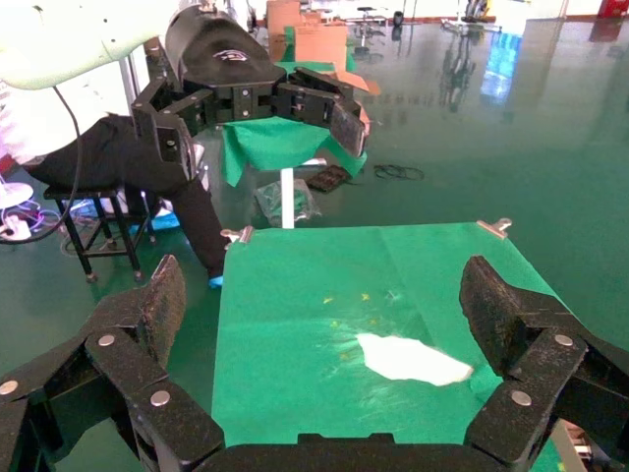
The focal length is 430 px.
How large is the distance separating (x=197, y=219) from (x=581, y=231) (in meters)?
1.822

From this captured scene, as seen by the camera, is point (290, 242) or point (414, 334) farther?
point (290, 242)

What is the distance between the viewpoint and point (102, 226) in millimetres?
1931

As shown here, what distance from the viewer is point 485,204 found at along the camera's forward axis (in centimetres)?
235.6

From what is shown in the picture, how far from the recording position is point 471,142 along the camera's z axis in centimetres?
301.9

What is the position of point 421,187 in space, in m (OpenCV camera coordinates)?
(0.609, -0.280, 2.504)

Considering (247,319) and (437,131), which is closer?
(247,319)

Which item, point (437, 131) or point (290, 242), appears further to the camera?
point (437, 131)

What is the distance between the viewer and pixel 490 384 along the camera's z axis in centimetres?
60.3

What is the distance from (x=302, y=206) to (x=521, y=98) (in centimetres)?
255.5

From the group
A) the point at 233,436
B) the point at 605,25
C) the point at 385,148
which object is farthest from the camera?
the point at 605,25

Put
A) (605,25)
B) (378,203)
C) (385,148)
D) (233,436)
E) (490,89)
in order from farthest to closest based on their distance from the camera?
1. (605,25)
2. (490,89)
3. (385,148)
4. (378,203)
5. (233,436)

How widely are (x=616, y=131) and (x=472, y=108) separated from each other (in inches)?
39.87

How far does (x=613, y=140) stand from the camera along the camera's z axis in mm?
3066

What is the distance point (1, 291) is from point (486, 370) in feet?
6.430

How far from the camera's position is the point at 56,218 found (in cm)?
221.2

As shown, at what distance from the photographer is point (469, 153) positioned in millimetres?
2862

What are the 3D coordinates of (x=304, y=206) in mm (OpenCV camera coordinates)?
(-58, -154, 2278)

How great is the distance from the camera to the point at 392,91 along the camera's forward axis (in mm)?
3901

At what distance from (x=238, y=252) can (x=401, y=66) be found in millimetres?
4180

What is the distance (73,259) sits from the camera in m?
1.944

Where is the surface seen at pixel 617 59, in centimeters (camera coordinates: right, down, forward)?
(324.6, -189.5, 475.2)

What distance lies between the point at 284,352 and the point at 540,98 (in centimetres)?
390.0
